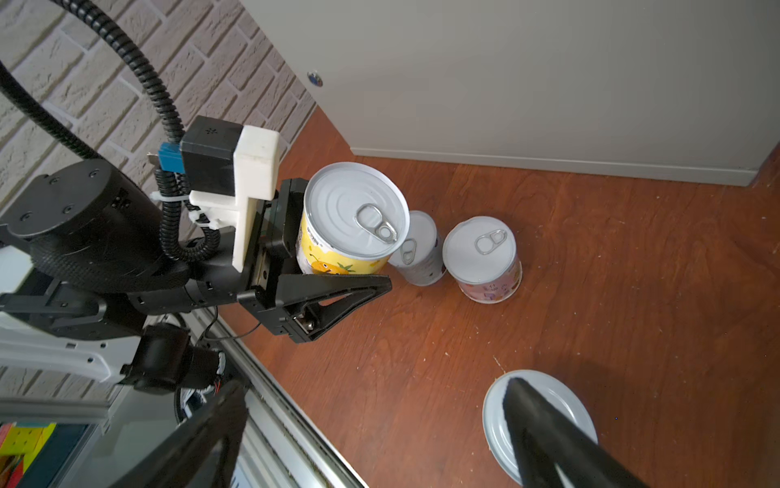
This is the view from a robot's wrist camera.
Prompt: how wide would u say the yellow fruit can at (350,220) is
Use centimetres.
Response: About 7.4 centimetres

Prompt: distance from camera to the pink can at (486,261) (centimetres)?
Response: About 28.3 centimetres

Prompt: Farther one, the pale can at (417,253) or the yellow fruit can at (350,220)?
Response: The pale can

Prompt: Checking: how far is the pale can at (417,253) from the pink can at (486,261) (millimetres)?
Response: About 79 millimetres

